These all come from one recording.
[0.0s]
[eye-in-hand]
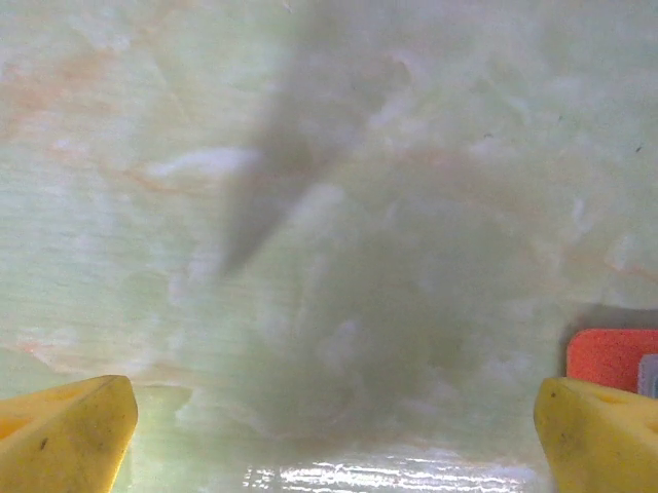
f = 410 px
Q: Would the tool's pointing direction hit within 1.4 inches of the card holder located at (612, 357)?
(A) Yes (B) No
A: B
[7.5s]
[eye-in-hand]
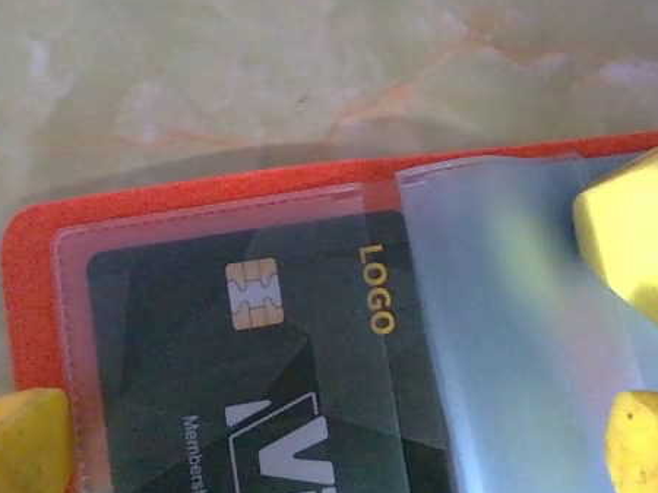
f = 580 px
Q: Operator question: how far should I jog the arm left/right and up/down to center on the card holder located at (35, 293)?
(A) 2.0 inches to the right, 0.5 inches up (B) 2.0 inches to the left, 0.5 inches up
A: B
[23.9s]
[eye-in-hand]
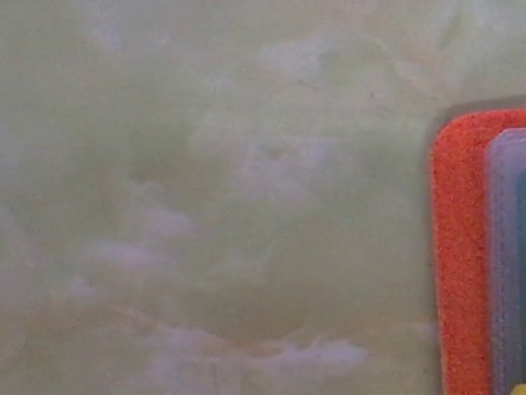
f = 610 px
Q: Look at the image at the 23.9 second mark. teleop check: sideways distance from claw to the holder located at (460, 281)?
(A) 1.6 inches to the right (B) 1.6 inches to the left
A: A
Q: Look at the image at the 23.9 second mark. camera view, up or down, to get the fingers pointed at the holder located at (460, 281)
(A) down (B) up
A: B
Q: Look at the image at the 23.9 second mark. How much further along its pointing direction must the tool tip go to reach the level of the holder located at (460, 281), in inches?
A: 0.4 inches
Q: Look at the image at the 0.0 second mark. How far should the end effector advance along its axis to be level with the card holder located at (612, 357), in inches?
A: 0.7 inches
